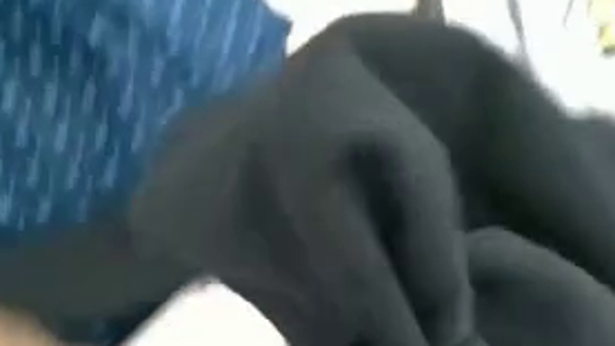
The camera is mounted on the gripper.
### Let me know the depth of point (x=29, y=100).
0.289 m

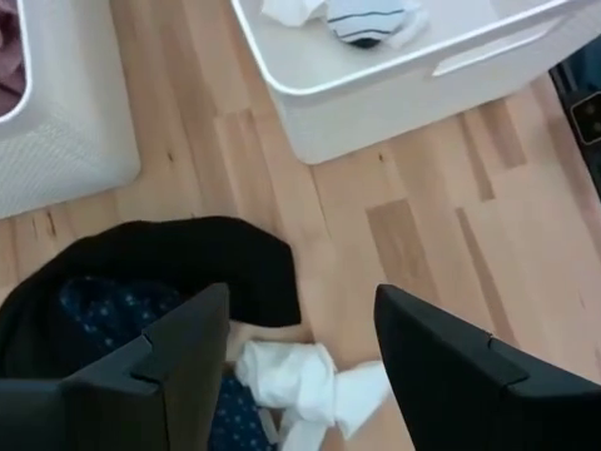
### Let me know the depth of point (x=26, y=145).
0.263 m

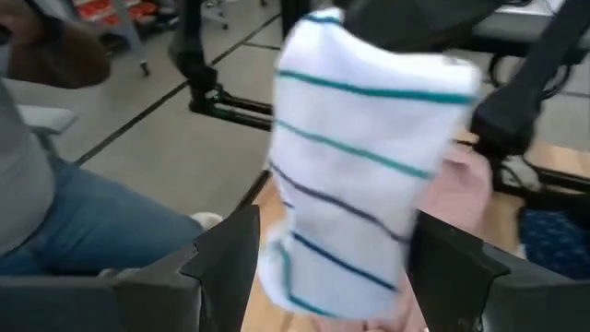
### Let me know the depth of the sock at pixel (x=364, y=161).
0.092 m

